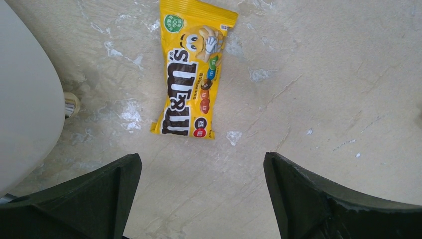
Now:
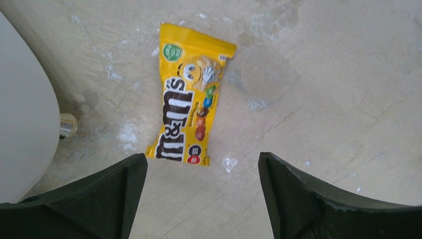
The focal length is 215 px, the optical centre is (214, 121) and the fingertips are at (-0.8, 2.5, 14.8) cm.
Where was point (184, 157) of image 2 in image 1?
[191, 130]
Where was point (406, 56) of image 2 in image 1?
[400, 20]
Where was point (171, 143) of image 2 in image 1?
[177, 116]
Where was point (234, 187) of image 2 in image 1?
[239, 160]
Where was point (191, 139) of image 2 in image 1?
[197, 112]
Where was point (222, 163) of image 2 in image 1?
[226, 136]
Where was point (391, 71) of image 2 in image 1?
[387, 36]
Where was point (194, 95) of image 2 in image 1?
[198, 66]
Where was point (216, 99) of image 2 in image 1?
[218, 71]
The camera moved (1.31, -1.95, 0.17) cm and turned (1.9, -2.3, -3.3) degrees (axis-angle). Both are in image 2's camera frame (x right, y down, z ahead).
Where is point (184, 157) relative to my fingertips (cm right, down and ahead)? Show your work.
Same point in image 1: (191, 130)
Lens distortion: small
With the camera's turn undone = (191, 130) rotated by (-1.9, 2.3, 3.3) degrees = (199, 136)
Disparity in y = 136 - 157 = -21 px
Pixels from centre = 136 - 121 = 15 px
Depth = (focal length * move down - pixels from centre * move ahead) / disparity = (215 * (-1.95) - 15 * 0.17) / (-21) = (-419.25 - 2.55) / (-21) = -421.8 / (-21) = 20.1 cm
Right of the camera = (x - centre x) * depth / focal length = (184 - 214) * 20.1 / 215 = -2.8 cm
Down from the camera = (y - centre y) * depth / focal length = (157 - 121) * 20.1 / 215 = 3.4 cm
Offset = (right, down, depth) - fingertips = (-2.8, 3.4, 20.1) - (-0.8, 2.5, 14.8) = (-2.0, 0.9, 5.3) cm
Between the fingers? no
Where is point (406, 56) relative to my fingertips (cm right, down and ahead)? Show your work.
Same point in image 1: (400, 20)
Lens distortion: small
With the camera's turn undone = (400, 20) rotated by (-1.9, 2.3, 3.3) degrees = (418, 36)
Disparity in y = 36 - 56 = -20 px
Pixels from centre = 36 - 121 = -85 px
Depth = (focal length * move down - pixels from centre * move ahead) / disparity = (215 * (-1.95) - (-85) * 0.17) / (-20) = (-419.25 - (-14.45)) / (-20) = -404.8 / (-20) = 20.2 cm
Right of the camera: about 18.3 cm
Down from the camera: about -6.2 cm
Offset = (right, down, depth) - fingertips = (18.3, -6.2, 20.2) - (-0.8, 2.5, 14.8) = (19.1, -8.7, 5.4) cm
Between the fingers? no
